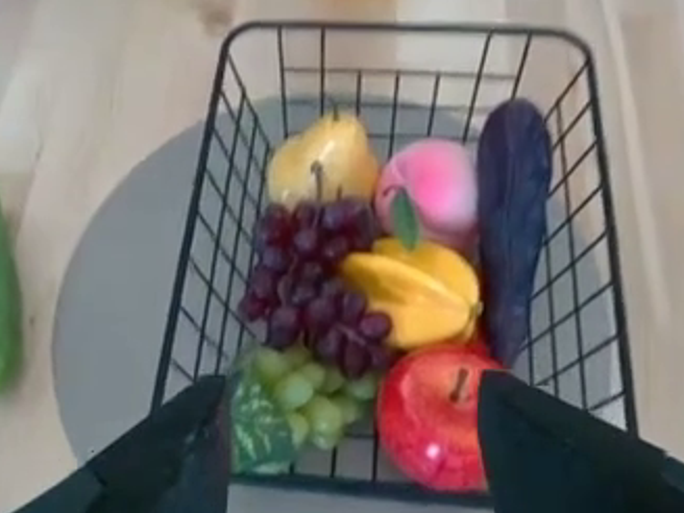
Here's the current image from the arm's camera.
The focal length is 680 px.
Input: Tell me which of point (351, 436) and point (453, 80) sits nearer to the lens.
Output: point (351, 436)
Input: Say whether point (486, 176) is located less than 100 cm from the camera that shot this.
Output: Yep
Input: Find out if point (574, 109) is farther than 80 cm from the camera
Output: Nope
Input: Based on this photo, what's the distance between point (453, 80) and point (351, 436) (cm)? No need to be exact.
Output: 31
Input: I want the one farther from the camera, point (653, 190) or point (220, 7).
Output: point (220, 7)
